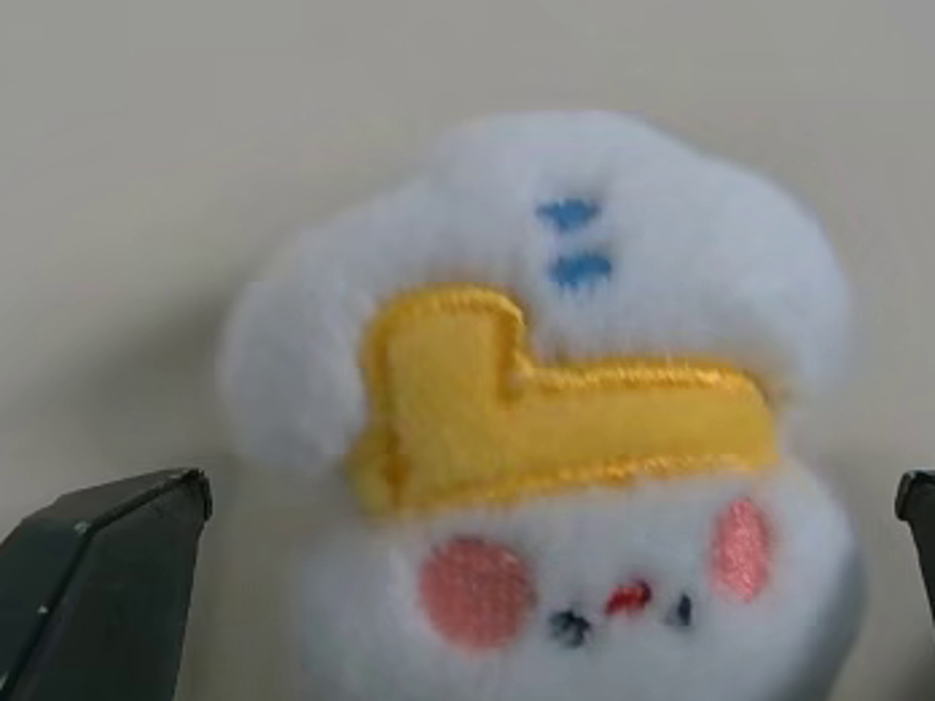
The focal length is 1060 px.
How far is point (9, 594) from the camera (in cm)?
7.0
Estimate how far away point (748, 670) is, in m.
0.09
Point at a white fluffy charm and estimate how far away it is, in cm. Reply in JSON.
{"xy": [576, 605], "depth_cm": 8.4}
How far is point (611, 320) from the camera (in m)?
0.09
